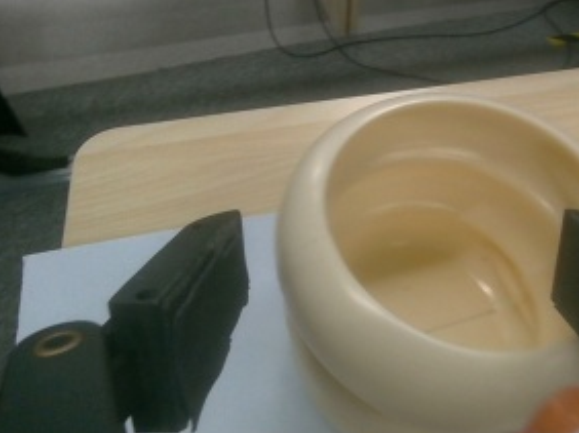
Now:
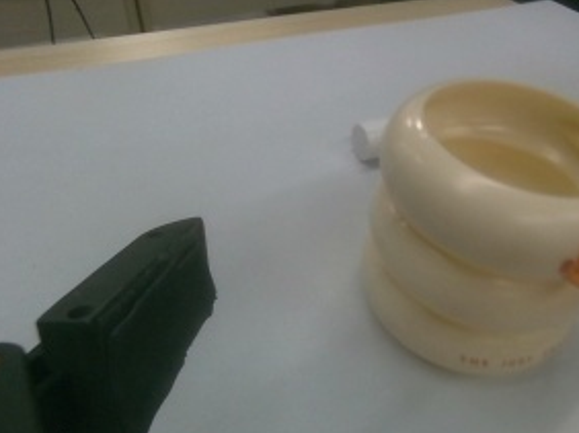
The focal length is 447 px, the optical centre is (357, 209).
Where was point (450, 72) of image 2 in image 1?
out of view
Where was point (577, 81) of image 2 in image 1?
out of view
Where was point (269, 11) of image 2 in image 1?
out of view
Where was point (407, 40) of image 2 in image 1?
out of view
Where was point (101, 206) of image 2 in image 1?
out of view
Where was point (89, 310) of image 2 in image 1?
on the gripper
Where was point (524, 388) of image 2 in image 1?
out of view
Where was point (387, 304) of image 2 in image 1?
out of view
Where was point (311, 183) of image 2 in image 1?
out of view
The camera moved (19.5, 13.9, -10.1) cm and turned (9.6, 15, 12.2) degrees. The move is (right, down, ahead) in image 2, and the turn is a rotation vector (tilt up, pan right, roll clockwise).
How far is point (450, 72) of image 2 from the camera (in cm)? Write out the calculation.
Match in image 1: out of view, so can't triangulate
Estimated depth ≈ 42.0 cm
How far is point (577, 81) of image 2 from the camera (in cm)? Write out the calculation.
Match in image 1: out of view, so can't triangulate
Estimated depth ≈ 44.5 cm
